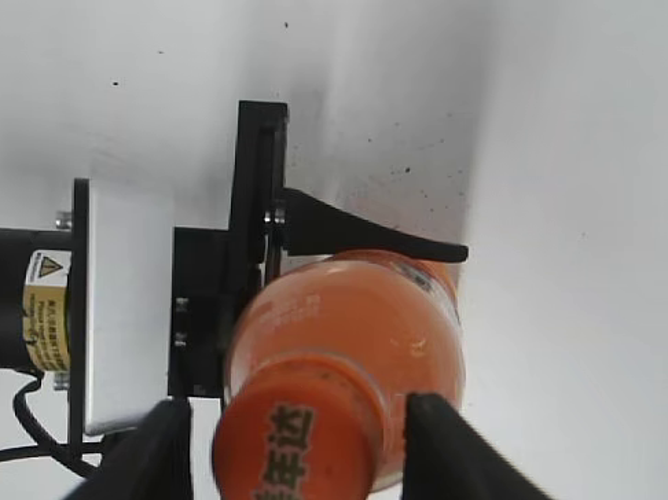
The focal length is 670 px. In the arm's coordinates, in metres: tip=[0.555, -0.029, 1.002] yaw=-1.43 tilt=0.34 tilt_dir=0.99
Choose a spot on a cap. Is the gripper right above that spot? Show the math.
Cap: pixel (296, 459)
Going straight down, the gripper lands at: (298, 446)
Gap right in the image ≈ 0.002 m
Gap up in the image ≈ 0.003 m
Image right, in the arm's axes = (cos(yaw), sin(yaw)) = (cos(-1.43), sin(-1.43)) = (0.140, -0.990)
Image up, in the arm's axes = (-sin(yaw), cos(yaw)) = (0.990, 0.140)
Move = gap right * image right + gap up * image up = 0.002 * (0.140, -0.990) + 0.003 * (0.990, 0.140) = (0.003, -0.002) m
New position = tip + move = (0.555, -0.029) + (0.003, -0.002) = (0.558, -0.031) m
Distance to move = sqrt(0.003^2 + (-0.002)^2) = 0.004 m
Lined up (within 0.02 m)? 0.004 < 0.02, so yes
